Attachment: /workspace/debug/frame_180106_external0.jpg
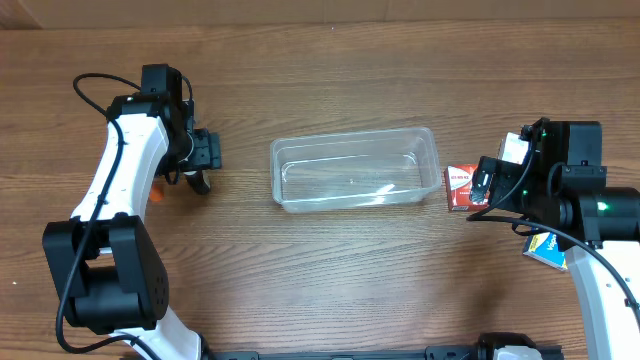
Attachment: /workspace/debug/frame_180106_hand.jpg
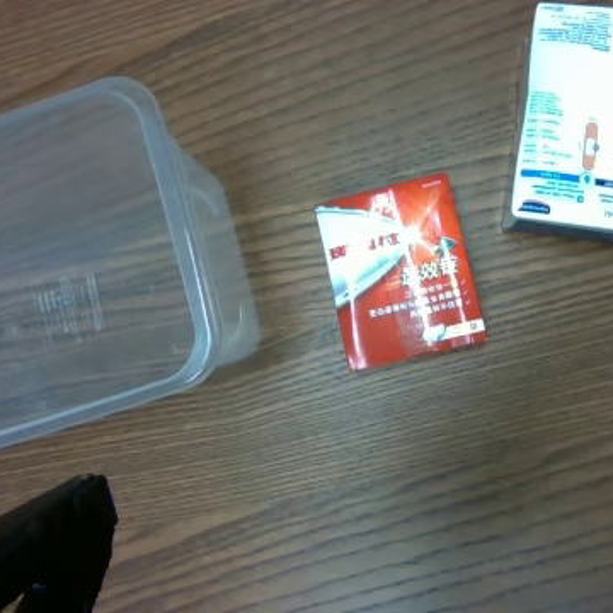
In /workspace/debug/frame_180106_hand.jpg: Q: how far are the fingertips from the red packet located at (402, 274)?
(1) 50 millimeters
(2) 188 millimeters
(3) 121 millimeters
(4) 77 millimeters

(2) 188 millimeters

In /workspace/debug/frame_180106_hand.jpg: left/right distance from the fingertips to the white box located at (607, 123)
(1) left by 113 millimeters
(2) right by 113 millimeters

(2) right by 113 millimeters

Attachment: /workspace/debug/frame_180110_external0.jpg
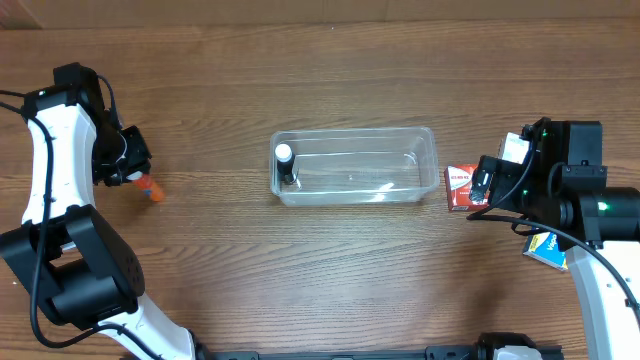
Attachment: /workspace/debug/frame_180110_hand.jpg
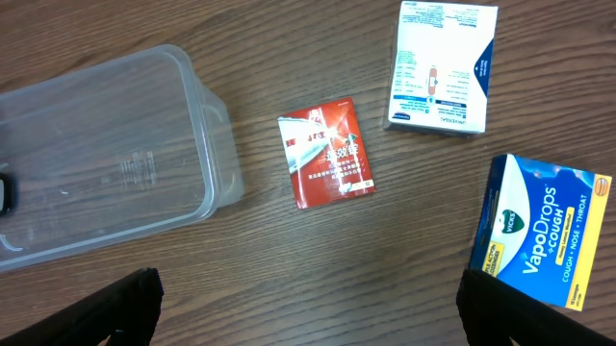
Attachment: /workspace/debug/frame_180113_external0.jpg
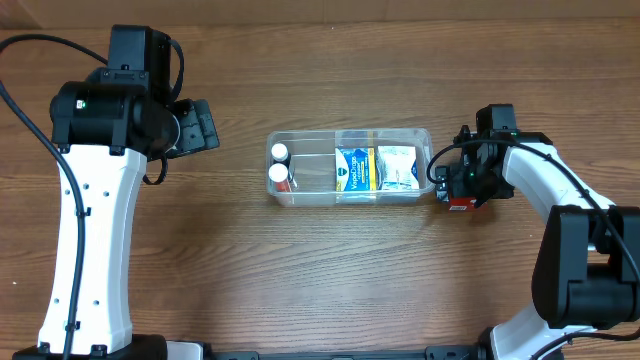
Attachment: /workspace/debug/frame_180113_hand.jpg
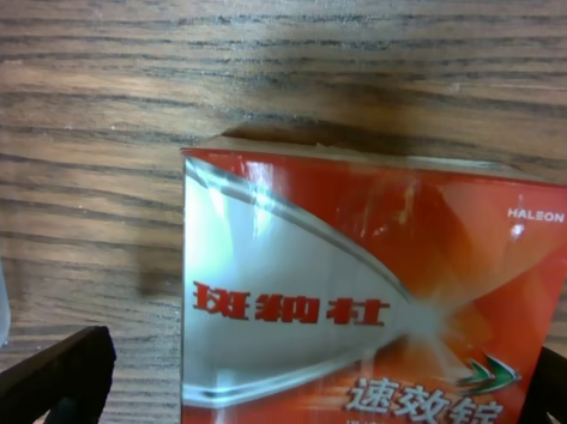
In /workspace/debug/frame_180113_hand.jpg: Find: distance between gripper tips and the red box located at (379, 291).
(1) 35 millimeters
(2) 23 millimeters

(1) 35 millimeters

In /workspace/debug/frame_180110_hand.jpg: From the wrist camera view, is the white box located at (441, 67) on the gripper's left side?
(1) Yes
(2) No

(2) No

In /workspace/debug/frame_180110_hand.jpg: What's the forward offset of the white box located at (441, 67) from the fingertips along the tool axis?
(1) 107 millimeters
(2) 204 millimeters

(2) 204 millimeters

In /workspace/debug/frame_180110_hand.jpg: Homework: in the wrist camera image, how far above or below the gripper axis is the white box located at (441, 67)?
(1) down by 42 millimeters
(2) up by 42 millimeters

(2) up by 42 millimeters

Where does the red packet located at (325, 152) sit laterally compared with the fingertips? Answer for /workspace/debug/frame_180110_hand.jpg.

right by 17 millimeters

